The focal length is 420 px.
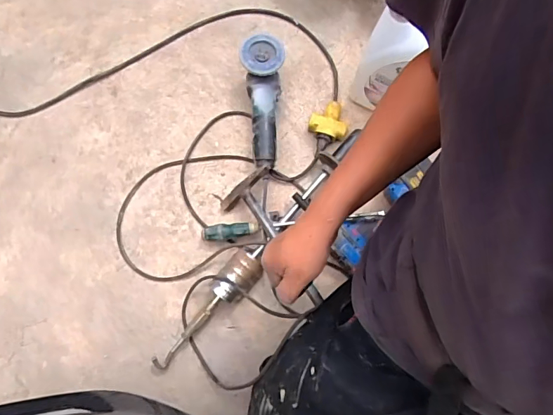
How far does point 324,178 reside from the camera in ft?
2.964

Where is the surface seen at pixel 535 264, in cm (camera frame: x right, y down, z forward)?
(16.1, 3.5, 25.4)

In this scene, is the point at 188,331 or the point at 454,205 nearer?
the point at 454,205

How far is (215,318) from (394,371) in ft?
1.414

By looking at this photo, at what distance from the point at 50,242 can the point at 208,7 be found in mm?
669

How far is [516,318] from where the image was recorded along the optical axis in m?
0.290

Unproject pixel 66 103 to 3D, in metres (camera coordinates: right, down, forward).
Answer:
(-0.485, -0.241, 1.007)

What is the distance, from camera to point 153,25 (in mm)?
1056

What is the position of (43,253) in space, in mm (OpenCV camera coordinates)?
(-479, 95, 899)

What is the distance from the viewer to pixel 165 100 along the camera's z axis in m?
1.003

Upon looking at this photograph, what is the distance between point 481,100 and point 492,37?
3.6cm

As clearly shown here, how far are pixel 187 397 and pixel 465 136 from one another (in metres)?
0.762

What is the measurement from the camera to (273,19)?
3.460 ft

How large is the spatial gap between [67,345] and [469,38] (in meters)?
0.905

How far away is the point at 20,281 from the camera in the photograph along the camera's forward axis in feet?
2.940

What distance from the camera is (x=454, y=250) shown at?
326 millimetres

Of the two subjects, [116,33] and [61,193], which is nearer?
[61,193]

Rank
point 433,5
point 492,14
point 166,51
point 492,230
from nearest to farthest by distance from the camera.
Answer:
point 492,14, point 492,230, point 433,5, point 166,51

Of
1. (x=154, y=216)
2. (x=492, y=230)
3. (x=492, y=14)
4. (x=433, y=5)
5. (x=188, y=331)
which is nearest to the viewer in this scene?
(x=492, y=14)

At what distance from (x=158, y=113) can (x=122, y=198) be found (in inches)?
8.37

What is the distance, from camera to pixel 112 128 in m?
0.983

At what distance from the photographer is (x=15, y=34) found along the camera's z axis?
41.66 inches

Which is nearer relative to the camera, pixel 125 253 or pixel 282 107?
pixel 125 253
